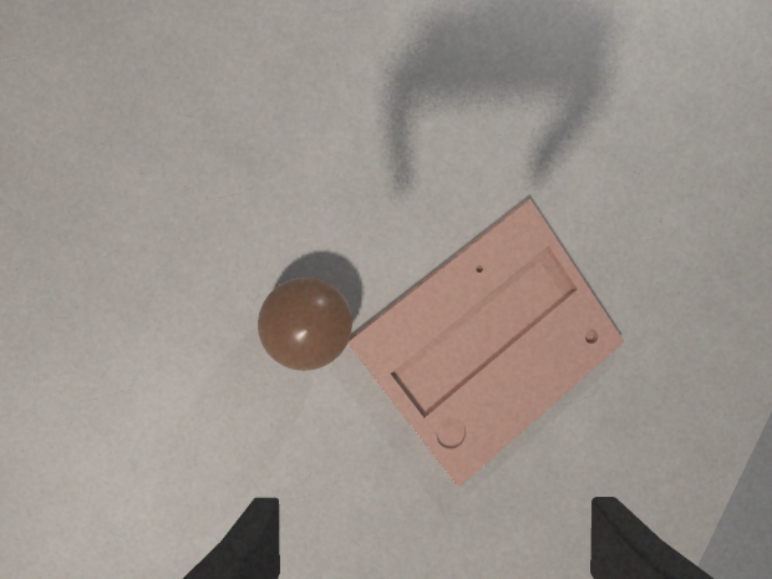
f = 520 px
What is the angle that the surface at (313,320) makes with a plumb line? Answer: 79 degrees
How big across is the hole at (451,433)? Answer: 25 millimetres
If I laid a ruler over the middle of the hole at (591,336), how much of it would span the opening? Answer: 13 millimetres
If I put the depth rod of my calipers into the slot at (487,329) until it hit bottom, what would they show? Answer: 8 millimetres
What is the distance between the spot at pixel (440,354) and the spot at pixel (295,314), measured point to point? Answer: 139 millimetres
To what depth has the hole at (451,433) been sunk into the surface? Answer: 4 millimetres
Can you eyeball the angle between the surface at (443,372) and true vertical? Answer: 90 degrees
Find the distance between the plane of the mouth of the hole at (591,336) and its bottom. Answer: 7 millimetres
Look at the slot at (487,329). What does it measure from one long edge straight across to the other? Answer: 46 millimetres
